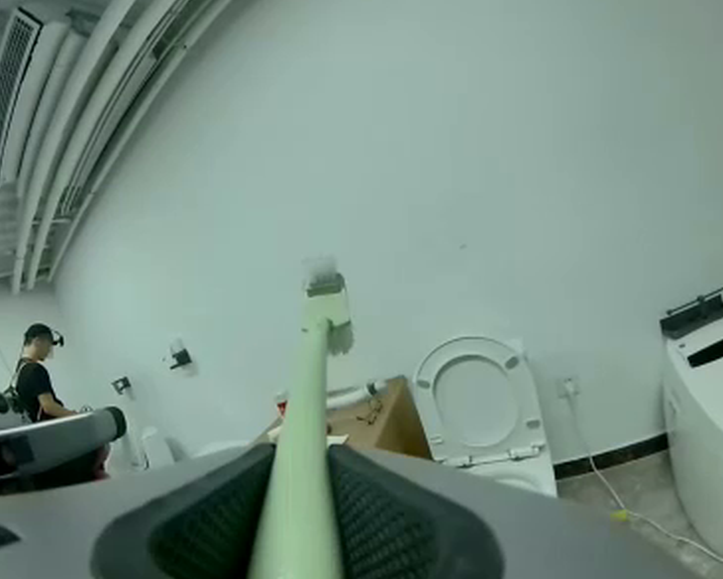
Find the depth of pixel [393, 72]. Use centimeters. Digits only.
97.2
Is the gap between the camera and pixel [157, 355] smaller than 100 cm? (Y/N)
N
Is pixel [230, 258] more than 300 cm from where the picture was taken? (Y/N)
N
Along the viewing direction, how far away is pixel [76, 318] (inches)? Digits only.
85.6
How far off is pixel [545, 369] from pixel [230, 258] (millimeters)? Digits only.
1425
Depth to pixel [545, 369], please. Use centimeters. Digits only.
100.6
